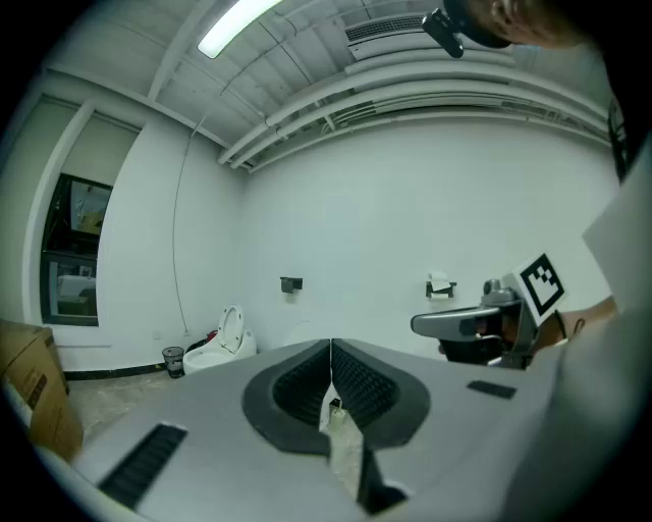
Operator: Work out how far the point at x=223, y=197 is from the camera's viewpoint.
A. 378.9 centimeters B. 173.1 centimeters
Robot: B
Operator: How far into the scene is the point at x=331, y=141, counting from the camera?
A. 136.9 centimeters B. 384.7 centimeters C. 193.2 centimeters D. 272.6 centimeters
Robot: A
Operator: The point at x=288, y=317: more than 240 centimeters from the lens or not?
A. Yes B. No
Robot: B
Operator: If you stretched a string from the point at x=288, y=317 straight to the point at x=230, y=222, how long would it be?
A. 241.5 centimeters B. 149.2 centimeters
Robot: B
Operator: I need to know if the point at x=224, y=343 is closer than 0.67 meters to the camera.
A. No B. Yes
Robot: A
